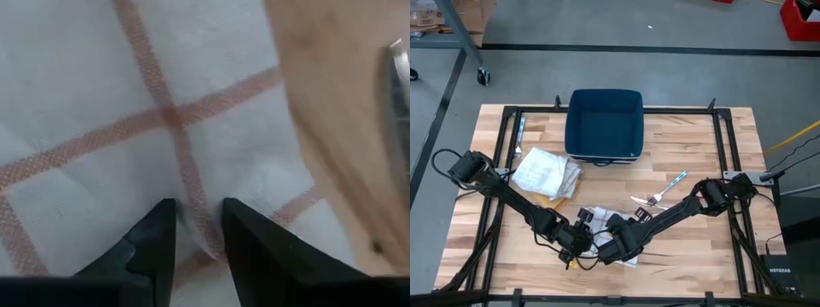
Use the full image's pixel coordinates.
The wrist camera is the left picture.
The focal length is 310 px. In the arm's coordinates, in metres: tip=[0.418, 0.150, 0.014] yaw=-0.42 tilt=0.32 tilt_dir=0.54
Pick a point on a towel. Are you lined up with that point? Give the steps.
Towel: pixel (14, 109)
Going straight down, the gripper lands at: (201, 207)
Error right in the image ≈ -0.062 m
Error up in the image ≈ 0.035 m
Image right, in the arm's axes = (cos(yaw), sin(yaw)) = (cos(-0.42), sin(-0.42)) = (0.913, -0.408)
Image up, in the arm's axes = (-sin(yaw), cos(yaw)) = (0.408, 0.913)
Move = error right · image right + error up · image up = -0.062 · (0.913, -0.408) + 0.035 · (0.408, 0.913) = (-0.042, 0.057) m
New position = tip + move = (0.418, 0.150) + (-0.042, 0.057) = (0.376, 0.207) m
Length of the move = √((-0.042)² + 0.057²) = 0.071 m
Lined up (within 0.02 m)? 0.071 ≥ 0.02, so no
